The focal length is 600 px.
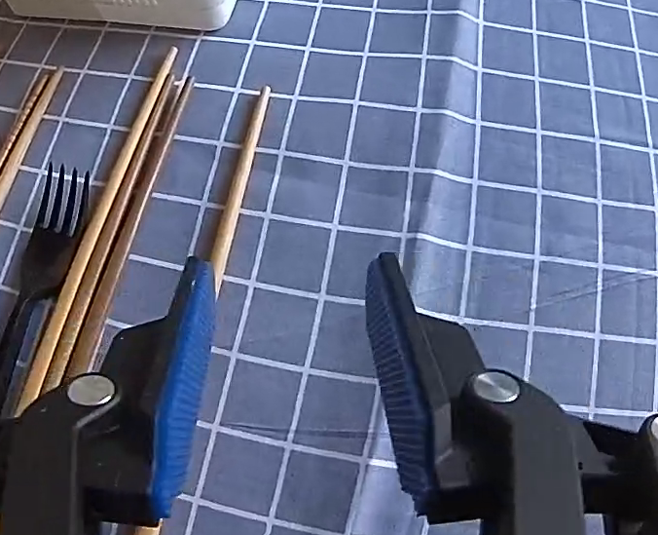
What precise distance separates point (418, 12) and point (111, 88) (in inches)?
5.81

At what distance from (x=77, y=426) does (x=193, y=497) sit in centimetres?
13.8

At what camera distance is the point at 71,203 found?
228 mm

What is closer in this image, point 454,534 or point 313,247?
point 454,534

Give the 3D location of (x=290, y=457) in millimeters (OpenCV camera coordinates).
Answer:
(-12, 66, 200)

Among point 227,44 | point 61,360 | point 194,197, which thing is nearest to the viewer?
point 61,360

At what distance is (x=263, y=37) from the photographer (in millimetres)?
259

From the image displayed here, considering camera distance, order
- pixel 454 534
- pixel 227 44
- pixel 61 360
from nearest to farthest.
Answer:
pixel 454 534
pixel 61 360
pixel 227 44

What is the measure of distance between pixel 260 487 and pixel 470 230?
0.120 metres

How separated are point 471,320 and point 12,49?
0.259 metres

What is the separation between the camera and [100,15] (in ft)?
0.856

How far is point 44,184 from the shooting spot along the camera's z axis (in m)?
0.240

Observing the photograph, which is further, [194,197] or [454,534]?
[194,197]

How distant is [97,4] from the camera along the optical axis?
0.251m

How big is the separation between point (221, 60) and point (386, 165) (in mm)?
92

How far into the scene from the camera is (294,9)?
0.865 ft

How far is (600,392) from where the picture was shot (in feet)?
0.656

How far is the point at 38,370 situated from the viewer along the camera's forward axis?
20.8cm

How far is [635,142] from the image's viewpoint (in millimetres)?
230

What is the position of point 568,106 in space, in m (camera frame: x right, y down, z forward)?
(0.104, -0.064, 0.237)

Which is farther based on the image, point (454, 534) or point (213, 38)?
point (213, 38)

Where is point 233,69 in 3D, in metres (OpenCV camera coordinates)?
(-0.043, -0.087, 0.254)
